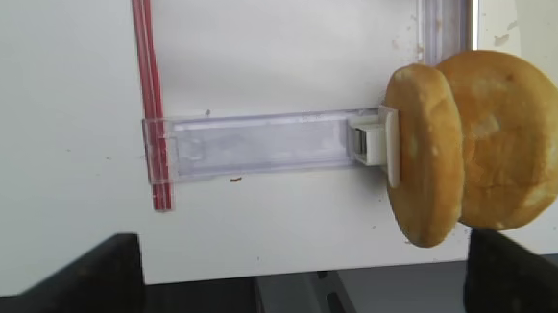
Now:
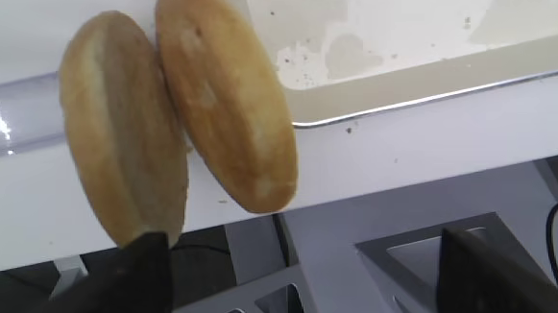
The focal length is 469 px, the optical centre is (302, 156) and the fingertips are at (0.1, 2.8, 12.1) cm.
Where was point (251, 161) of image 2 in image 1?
[536, 171]
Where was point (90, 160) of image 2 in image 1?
[448, 148]
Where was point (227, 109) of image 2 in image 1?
[517, 133]
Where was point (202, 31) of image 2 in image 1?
[514, 76]
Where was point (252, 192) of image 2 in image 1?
[517, 202]
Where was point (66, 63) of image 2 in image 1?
[424, 82]
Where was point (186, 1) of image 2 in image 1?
[496, 60]
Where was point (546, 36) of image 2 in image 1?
out of view
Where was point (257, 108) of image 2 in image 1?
[556, 129]
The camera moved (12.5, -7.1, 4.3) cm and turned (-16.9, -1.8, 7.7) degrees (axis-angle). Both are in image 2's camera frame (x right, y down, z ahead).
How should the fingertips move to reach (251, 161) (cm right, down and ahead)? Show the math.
Match in image 1: (536, 171)
Lens distortion: small
Without the rotation = (536, 171) rotated by (16.9, 1.8, -7.7) degrees = (556, -6)
Parallax in x = 556 − 251 = 305 px
Pixels from centre = 556 − 302 = 254 px
Depth = (focal length × move right − pixels from centre × move ahead) / parallax = (469 × 12.5 − 254 × 4.3) / 305 = (5862.5 − 1092.2) / 305 = 4770.3 / 305 = 15.6 cm
Right of the camera = (x − centre x) × depth / focal length = (251 − 302) × 15.6 / 469 = -1.7 cm
Down from the camera = (y − centre y) × depth / focal length = (161 − 156) × 15.6 / 469 = 0.2 cm
Offset = (right, down, depth) − fingertips = (-1.7, 0.2, 15.6) − (0.1, 2.8, 12.1) = (-1.8, -2.6, 3.5) cm
Would closing now pinch that exact spot? no
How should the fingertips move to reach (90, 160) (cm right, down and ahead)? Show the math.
Match in image 1: (448, 148)
Lens distortion: small
Without the rotation = (448, 148) rotated by (16.9, 1.8, -7.7) degrees = (461, -18)
Parallax in x = 461 − 90 = 371 px
Pixels from centre = 461 − 302 = 159 px
Depth = (focal length × move right − pixels from centre × move ahead) / parallax = (469 × 12.5 − 159 × 4.3) / 371 = (5862.5 − 683.7) / 371 = 5178.8 / 371 = 14.0 cm
Right of the camera = (x − centre x) × depth / focal length = (90 − 302) × 14.0 / 469 = -6.3 cm
Down from the camera = (y − centre y) × depth / focal length = (160 − 156) × 14.0 / 469 = 0.1 cm
Offset = (right, down, depth) − fingertips = (-6.3, 0.1, 14.0) − (0.1, 2.8, 12.1) = (-6.4, -2.7, 1.9) cm
Would closing now pinch that exact spot? no
